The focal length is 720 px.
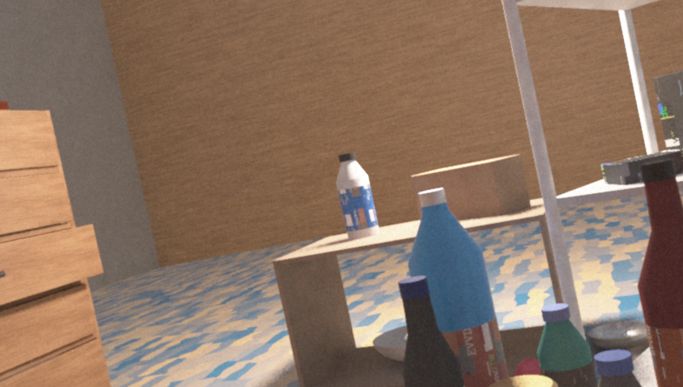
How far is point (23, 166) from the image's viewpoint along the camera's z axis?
1.420 m

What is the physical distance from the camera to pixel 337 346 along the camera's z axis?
1.346 m

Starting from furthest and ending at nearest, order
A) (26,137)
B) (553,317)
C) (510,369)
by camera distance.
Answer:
(26,137)
(510,369)
(553,317)

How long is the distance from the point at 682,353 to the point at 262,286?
2131 mm

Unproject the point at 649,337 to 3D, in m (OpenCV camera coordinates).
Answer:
(0.295, 0.138, 0.689)

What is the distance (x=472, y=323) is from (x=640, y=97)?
56.7 cm

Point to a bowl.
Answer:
(619, 332)

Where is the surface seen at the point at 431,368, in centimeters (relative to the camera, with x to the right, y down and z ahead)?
(8.9, 17.4, 71.6)

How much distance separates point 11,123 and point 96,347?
0.488 metres

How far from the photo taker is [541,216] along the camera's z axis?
1.031m

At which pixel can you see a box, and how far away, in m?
(478, 188), 1.158 m

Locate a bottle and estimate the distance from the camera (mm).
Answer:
(459, 293), 797 mm

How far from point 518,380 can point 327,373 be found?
23.71 inches

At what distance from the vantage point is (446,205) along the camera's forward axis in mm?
830

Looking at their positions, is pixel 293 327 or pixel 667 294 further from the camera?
pixel 293 327

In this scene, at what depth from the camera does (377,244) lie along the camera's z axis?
1.121 metres

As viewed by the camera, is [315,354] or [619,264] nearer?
[315,354]

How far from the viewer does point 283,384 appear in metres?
1.306

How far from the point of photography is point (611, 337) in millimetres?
1147

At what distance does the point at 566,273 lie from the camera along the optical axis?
0.889 m
